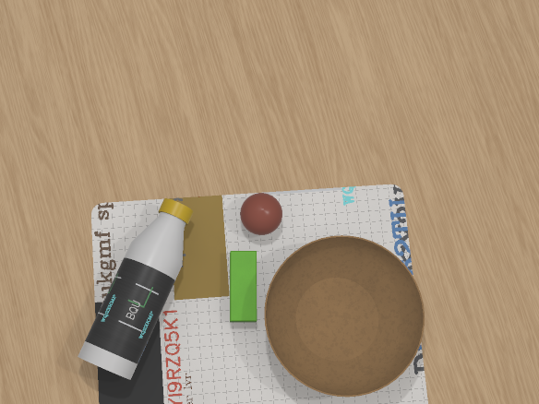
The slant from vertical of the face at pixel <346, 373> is 49 deg.
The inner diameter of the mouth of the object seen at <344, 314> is 14.0 cm.
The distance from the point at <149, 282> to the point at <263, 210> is 12.3 cm.
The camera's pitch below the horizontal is 76 deg.
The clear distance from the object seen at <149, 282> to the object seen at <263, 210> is 4.4 cm.
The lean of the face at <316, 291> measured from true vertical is 90 deg.
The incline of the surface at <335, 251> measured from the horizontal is 53 deg.
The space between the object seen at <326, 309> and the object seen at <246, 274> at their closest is 1.7 cm.
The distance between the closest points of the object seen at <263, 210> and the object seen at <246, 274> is 1.5 cm.
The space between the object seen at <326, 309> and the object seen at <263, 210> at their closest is 3.4 cm.
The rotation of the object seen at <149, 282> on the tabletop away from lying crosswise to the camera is 67 deg.
